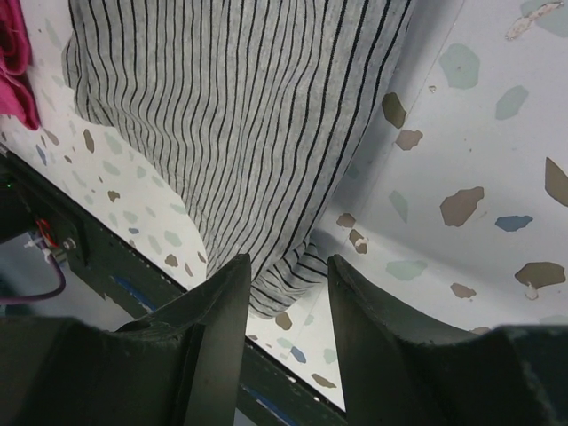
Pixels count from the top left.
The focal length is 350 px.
Best lateral move for the gripper to clear the striped cloth at [245, 98]: right.
On the horizontal axis of the image, the gripper is positioned relative to the pink cloth at [16, 98] on the right.
the pink cloth at [16, 98] is the destination; in depth from the camera, the striped cloth at [245, 98] goes farther
